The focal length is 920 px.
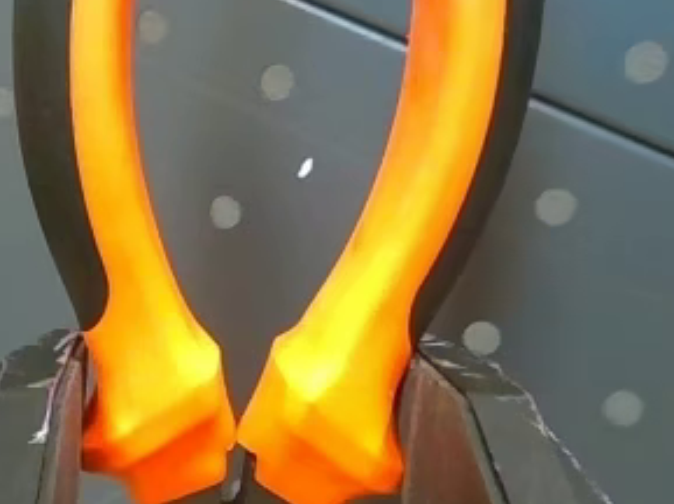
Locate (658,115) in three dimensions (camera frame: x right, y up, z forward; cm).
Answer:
(4.6, 2.0, 14.8)

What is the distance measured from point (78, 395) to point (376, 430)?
0.04 metres

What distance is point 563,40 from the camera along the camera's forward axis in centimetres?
14.9

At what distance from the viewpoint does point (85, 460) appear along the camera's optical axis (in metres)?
0.13

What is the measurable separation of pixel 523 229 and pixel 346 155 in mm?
31

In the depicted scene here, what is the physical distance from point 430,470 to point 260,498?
0.103 feet

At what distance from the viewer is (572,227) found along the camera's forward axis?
154 millimetres

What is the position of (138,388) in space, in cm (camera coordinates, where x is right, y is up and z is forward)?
(-2.9, -2.0, 13.3)

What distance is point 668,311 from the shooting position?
0.501 feet

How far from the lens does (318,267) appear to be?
0.542 ft

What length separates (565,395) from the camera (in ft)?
0.52

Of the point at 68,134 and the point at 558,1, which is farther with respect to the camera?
the point at 558,1

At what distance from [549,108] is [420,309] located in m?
0.04

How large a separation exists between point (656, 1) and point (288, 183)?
0.06 metres

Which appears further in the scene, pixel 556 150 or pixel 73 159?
pixel 556 150

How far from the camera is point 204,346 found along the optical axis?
13.6 centimetres

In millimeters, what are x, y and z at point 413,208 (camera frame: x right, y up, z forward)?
(10, 6, 132)

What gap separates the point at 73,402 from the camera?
0.402ft

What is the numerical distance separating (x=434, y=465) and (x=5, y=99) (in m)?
0.11

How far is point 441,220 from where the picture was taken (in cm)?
13.3
